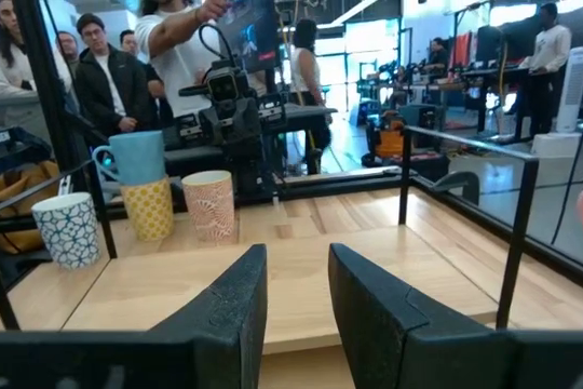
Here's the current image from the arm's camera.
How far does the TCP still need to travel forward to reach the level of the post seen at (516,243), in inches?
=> 6.3
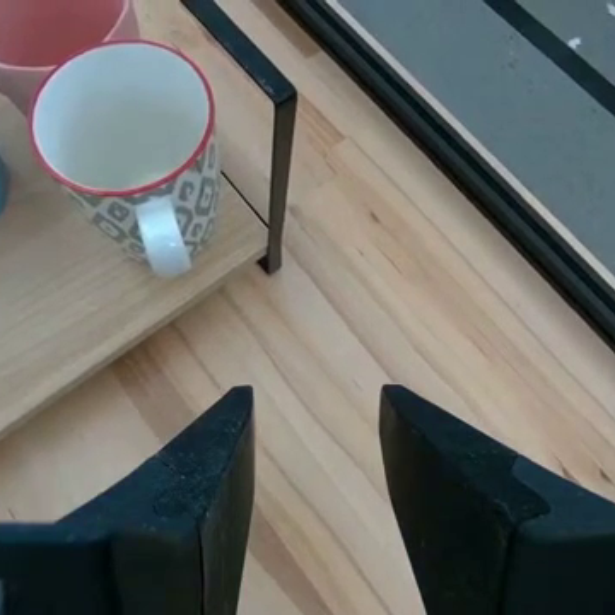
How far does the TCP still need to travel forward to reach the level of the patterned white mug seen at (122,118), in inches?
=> 8.0
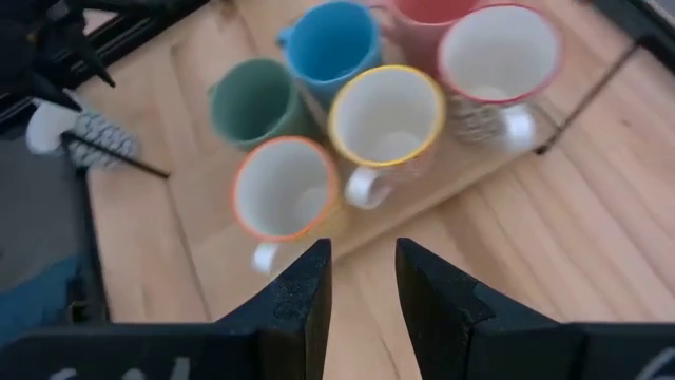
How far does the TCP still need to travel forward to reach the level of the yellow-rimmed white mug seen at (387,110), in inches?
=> 7.6
